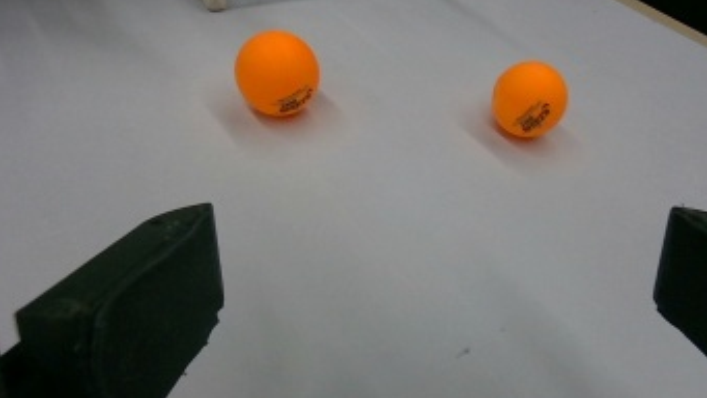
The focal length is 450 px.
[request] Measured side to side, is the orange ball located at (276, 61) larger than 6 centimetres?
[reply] no
